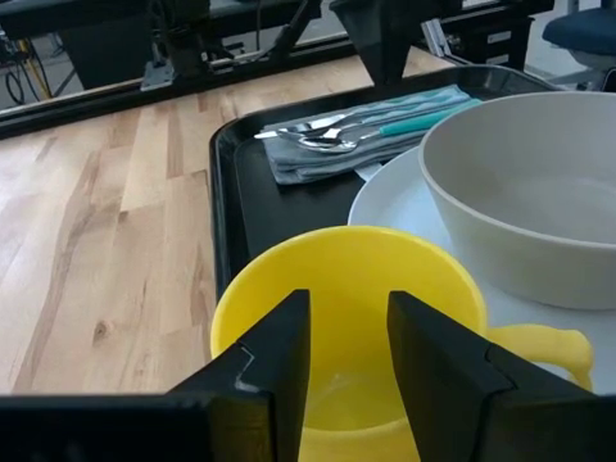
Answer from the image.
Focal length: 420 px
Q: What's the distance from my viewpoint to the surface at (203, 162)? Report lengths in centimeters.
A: 45.5
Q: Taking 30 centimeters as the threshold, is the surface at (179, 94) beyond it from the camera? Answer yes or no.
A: Yes
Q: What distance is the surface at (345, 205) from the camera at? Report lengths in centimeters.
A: 34.0
